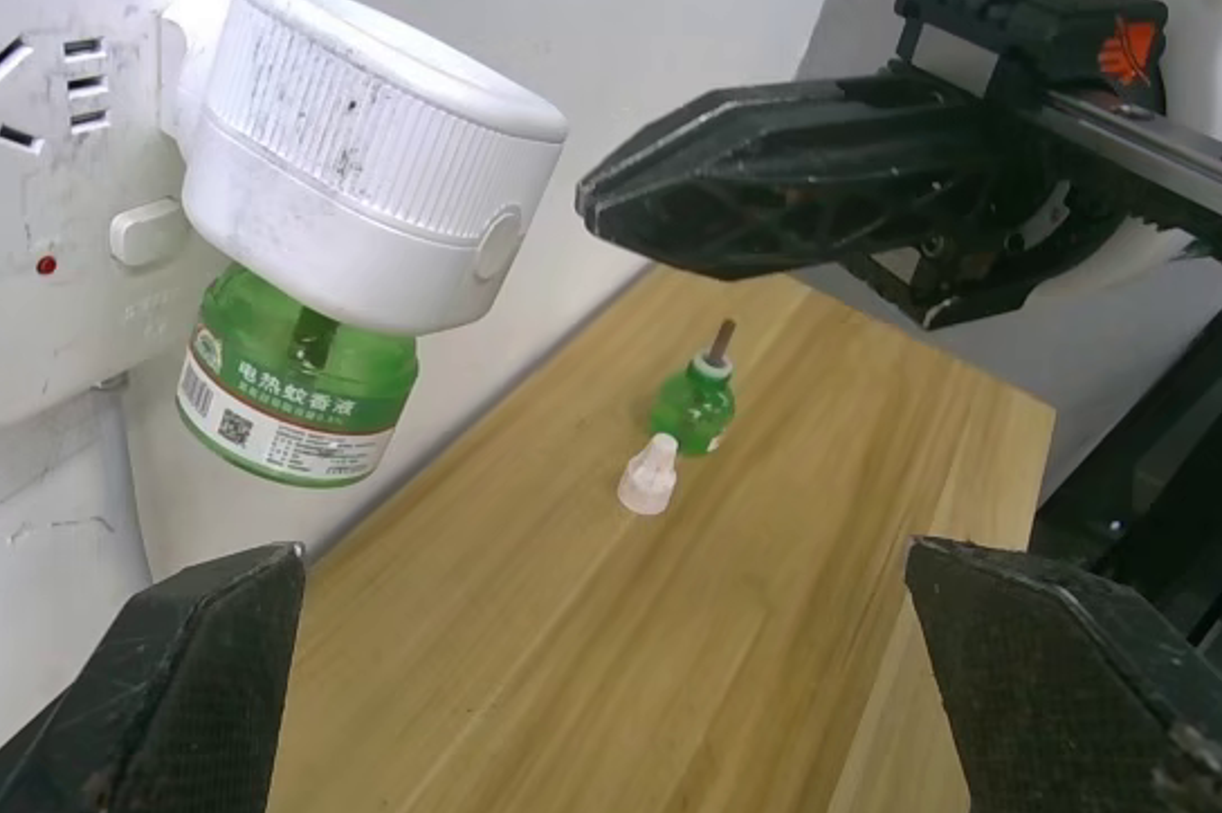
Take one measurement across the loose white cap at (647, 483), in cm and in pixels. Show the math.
Actual span ≈ 4.2 cm
Endpoints: (633, 512), (670, 438)
Span in the image = sqrt((670 - 633)^2 + (512 - 438)^2) = 83 px
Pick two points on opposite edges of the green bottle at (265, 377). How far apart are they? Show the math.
Actual span ≈ 4.5 cm
Endpoints: (190, 346), (395, 432)
Span in the image = sqrt((395 - 190)^2 + (432 - 346)^2) = 222 px
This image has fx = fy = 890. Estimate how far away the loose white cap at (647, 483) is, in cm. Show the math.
Depth = focal length * actual span / span in the image = 890 * 4.2 / 83 = 45.0 cm
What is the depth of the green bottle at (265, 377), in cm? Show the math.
Depth = focal length * actual span / span in the image = 890 * 4.5 / 222 = 18.0 cm
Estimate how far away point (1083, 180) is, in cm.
15.5
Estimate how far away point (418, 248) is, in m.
0.151
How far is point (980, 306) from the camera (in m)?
0.184
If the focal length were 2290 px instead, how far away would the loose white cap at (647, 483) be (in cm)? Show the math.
Depth = focal length * actual span / span in the image = 2290 * 4.2 / 83 = 115.9 cm
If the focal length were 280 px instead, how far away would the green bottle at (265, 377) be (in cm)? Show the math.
Depth = focal length * actual span / span in the image = 280 * 4.5 / 222 = 5.7 cm
